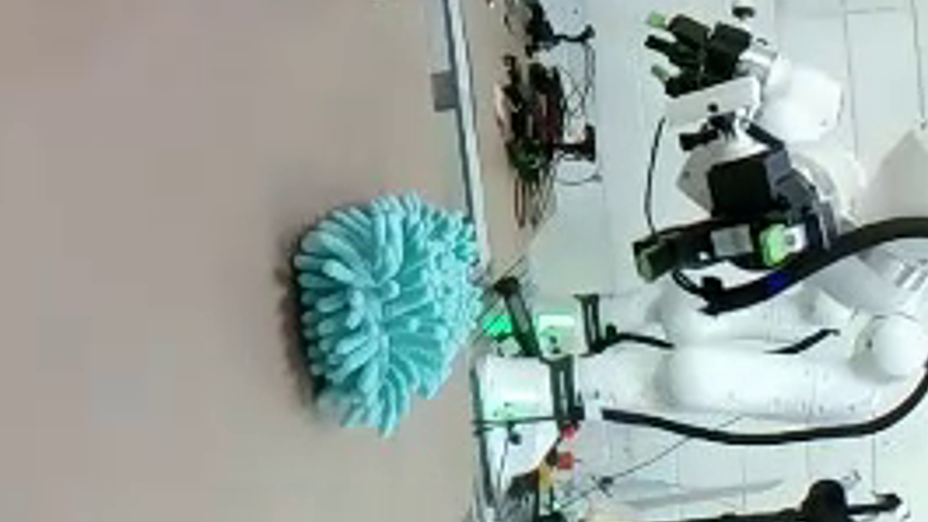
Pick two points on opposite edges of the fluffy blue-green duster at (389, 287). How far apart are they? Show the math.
Real size ≈ 10.7 cm
Edges: (379, 201), (404, 410)
Apparent size = √((404 − 379)² + (410 − 201)²) = 210 px
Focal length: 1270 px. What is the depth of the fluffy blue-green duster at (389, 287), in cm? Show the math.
Depth = focal length × real size / apparent size = 1270 × 10.7 / 210 = 64.7 cm
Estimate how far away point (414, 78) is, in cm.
90.8
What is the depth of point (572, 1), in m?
3.192
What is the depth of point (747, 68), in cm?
199.0
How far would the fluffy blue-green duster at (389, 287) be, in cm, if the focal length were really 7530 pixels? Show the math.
Depth = focal length × real size / apparent size = 7530 × 10.7 / 210 = 383.7 cm
